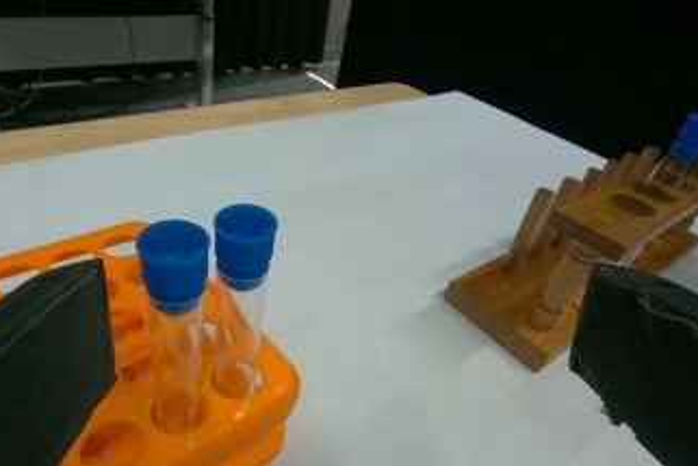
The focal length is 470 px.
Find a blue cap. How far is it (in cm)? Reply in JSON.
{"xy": [174, 241], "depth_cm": 11.2}
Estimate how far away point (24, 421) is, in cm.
6.3
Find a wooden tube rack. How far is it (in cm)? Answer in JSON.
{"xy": [612, 219], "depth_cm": 21.9}
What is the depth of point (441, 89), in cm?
124.3
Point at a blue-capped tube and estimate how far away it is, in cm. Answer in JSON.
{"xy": [243, 222], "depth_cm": 12.5}
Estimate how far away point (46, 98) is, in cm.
187.1
